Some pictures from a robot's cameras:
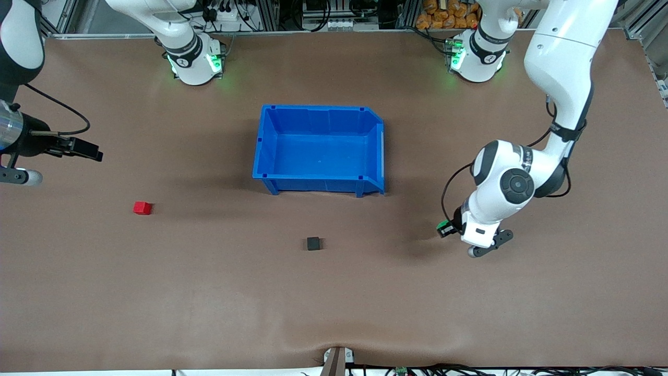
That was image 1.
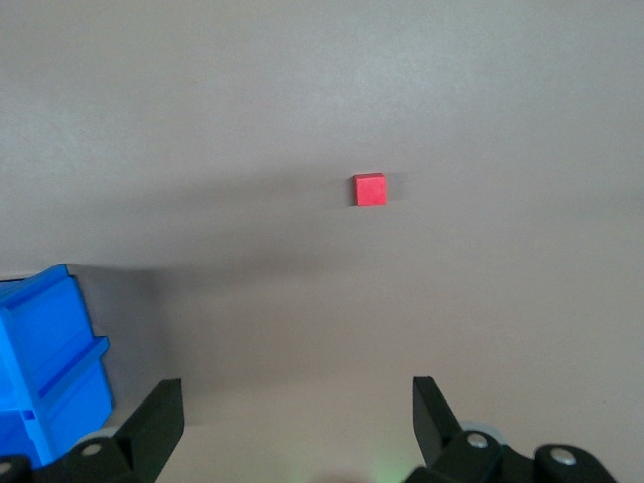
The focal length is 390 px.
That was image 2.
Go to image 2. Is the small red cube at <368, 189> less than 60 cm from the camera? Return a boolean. true
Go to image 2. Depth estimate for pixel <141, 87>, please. about 47 cm
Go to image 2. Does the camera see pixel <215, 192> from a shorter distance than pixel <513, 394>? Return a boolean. true
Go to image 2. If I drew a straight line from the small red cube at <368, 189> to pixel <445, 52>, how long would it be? about 18 cm
